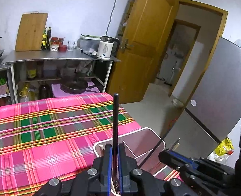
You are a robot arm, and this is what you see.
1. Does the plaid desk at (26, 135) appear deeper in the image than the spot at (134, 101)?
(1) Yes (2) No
(2)
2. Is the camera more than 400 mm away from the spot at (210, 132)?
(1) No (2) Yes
(2)
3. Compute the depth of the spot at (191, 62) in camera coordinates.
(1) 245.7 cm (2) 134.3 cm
(1)
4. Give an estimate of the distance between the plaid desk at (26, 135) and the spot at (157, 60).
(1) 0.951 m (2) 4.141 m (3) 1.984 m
(3)
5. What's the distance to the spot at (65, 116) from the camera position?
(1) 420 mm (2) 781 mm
(1)
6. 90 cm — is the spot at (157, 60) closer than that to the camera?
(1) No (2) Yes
(1)
